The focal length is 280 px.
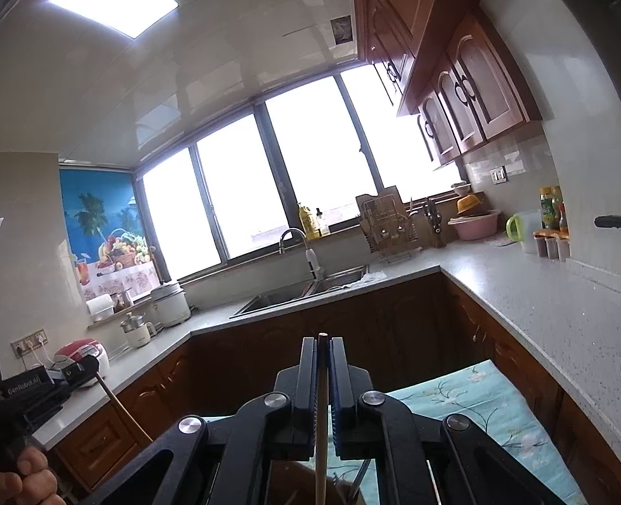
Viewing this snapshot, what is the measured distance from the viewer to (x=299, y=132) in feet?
5.69

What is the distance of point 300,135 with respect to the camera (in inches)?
68.34

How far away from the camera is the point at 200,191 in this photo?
1876 millimetres

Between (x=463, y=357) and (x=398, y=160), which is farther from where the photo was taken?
(x=398, y=160)

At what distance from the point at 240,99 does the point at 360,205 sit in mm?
1173

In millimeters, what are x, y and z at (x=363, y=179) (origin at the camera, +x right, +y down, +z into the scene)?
(332, -467, 1707)

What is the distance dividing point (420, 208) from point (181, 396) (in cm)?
162.1

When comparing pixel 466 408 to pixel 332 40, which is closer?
pixel 466 408

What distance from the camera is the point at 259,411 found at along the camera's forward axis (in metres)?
0.07

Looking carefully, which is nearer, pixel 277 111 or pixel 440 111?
pixel 440 111

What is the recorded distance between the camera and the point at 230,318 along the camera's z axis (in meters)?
1.38

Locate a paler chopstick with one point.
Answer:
(321, 482)

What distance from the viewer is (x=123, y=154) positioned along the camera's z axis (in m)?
1.70

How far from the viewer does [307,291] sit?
1.42 meters

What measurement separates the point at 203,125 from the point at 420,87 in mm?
1535

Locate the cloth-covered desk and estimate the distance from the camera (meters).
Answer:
(484, 410), 0.322 meters

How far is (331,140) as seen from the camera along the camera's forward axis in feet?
5.61

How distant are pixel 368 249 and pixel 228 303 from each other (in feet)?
3.24

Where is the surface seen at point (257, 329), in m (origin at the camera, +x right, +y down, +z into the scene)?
(-0.261, 0.370, 1.286)
